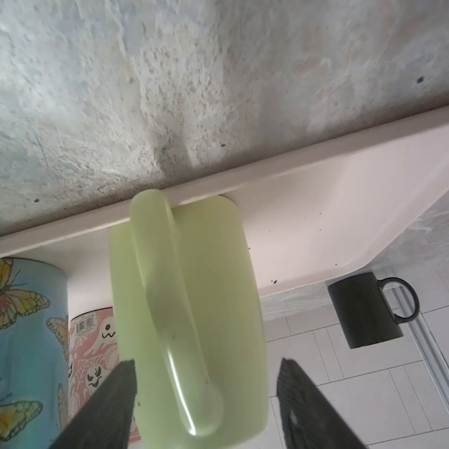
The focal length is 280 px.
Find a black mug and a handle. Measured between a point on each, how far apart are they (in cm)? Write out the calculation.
Black mug: pixel (368, 318), depth ~ 43.7 cm
Handle: pixel (200, 402), depth ~ 10.1 cm
Difference in the image plane ~ 26.9 cm
Depth difference = 43.7 - 10.1 = 33.6 cm
Total distance = sqrt(difference in the image plane**2 + depth difference**2) = sqrt(26.9**2 + 33.6**2) = 43.0 cm
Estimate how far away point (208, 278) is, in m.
0.130
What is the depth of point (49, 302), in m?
0.175
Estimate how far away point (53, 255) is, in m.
0.177
